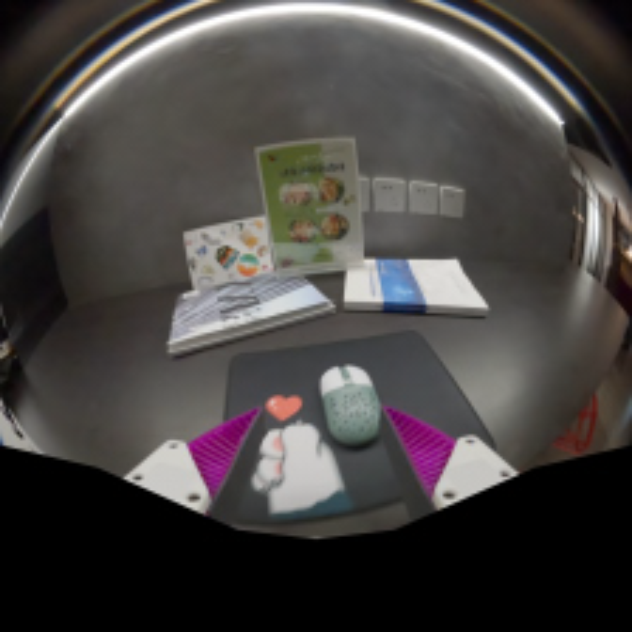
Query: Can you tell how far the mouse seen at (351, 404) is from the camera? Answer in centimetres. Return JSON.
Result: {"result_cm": 23.6}
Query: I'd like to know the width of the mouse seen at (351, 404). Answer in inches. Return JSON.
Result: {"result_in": 2.2}
